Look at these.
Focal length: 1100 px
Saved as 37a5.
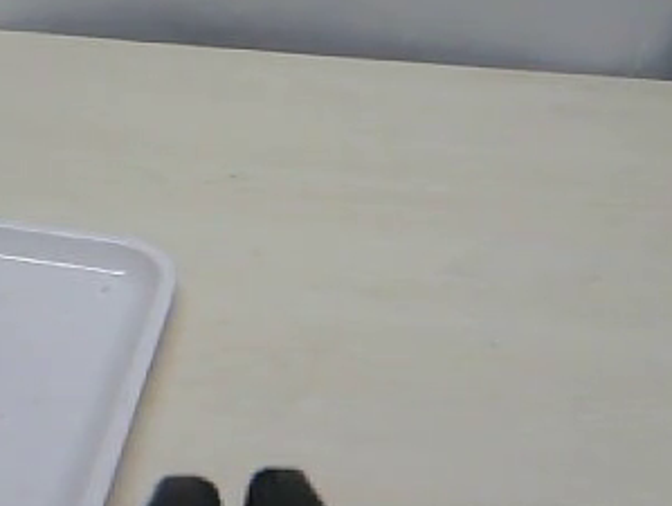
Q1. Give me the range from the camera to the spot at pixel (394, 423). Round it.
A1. Somewhere near 41 cm.

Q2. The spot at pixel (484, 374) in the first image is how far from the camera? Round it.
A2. I'd say 44 cm.

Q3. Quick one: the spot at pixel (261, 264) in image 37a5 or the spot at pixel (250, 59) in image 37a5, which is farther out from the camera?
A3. The spot at pixel (250, 59) in image 37a5 is the more distant one.

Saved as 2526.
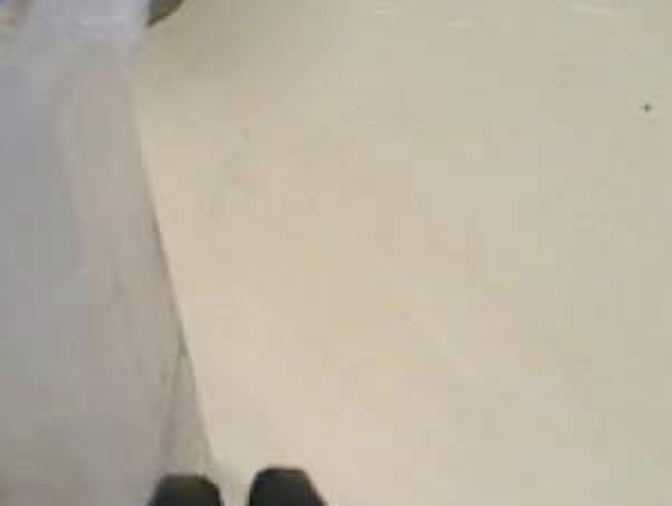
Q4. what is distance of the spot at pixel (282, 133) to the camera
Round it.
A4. 35 cm.

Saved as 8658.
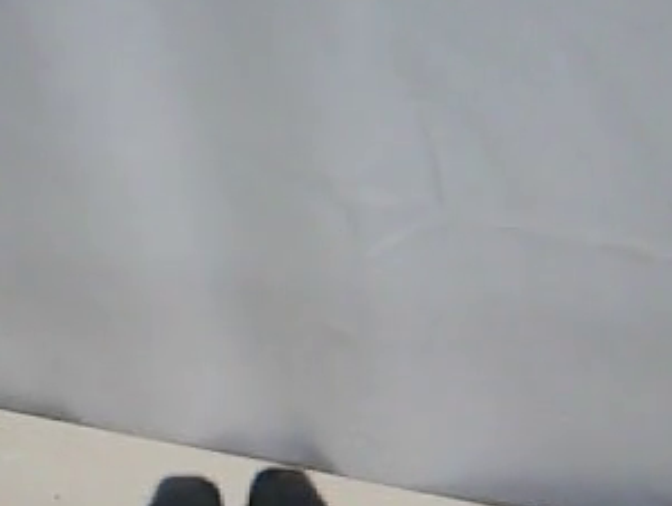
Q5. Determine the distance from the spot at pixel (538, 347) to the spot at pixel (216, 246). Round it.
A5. Estimated: 17 cm.

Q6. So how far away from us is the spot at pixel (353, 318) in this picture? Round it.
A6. 58 cm from the camera.

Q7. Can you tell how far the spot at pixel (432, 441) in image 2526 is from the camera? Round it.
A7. The spot at pixel (432, 441) in image 2526 sits about 28 cm away.

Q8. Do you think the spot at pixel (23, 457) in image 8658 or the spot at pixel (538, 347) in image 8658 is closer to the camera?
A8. The spot at pixel (538, 347) in image 8658, I think.

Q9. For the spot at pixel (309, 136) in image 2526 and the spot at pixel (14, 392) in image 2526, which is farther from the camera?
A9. It would be the spot at pixel (309, 136) in image 2526.

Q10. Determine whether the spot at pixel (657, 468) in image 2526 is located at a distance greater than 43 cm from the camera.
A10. no

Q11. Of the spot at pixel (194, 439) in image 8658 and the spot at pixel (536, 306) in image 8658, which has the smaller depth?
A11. The spot at pixel (536, 306) in image 8658 is closer.

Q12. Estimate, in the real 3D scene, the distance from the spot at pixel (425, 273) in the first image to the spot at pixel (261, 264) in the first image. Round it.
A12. 7 cm

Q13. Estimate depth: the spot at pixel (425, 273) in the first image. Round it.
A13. Its depth is about 49 cm.

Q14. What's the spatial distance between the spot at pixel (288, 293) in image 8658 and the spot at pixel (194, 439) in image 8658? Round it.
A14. About 14 cm.

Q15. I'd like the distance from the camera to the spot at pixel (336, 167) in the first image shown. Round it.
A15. The spot at pixel (336, 167) in the first image shown sits about 57 cm away.

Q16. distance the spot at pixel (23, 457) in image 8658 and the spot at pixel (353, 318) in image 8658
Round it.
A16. Approximately 23 cm.

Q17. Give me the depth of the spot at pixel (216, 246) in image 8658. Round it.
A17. 58 cm.

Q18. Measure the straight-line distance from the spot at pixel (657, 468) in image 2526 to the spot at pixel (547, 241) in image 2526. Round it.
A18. Somewhere around 7 cm.

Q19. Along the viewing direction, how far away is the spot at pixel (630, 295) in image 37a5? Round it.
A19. It's about 50 cm away.

